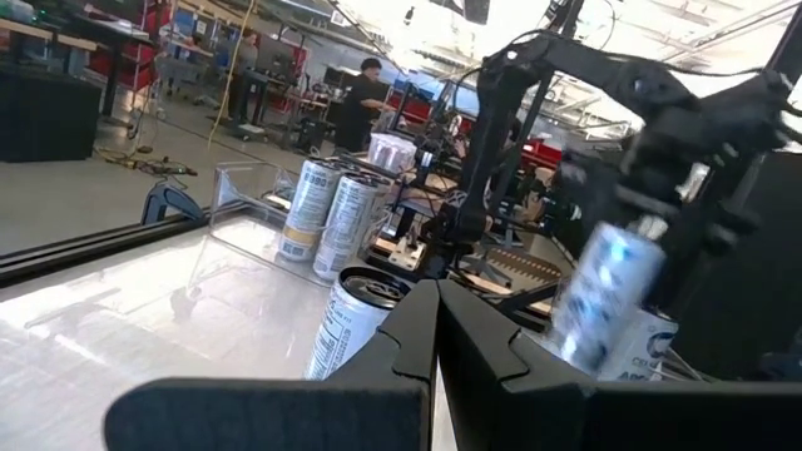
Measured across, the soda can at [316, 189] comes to 53 millimetres.
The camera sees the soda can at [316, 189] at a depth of 588 millimetres.
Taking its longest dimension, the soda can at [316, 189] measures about 157 millimetres.
